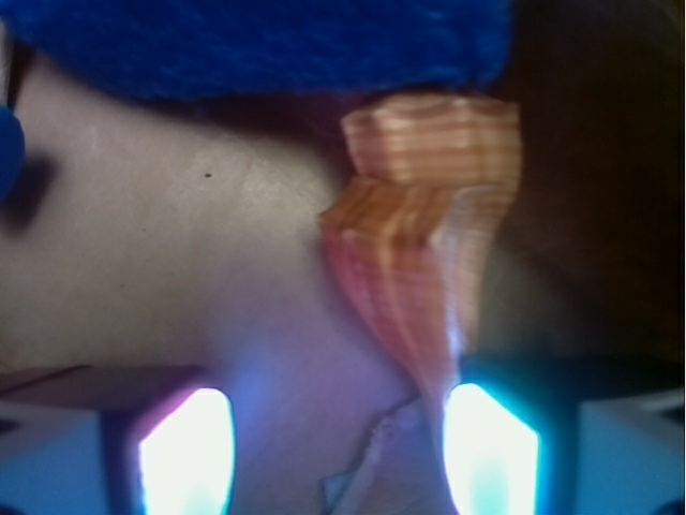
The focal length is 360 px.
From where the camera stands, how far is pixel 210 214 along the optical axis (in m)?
0.091

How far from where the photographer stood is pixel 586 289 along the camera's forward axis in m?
0.091

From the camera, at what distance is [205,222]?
0.298ft

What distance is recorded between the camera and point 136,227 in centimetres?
8.9

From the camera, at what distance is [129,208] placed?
0.089 m

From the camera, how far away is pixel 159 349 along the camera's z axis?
89 millimetres

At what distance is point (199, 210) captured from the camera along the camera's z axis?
0.091 meters

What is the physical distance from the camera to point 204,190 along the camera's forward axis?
91 millimetres
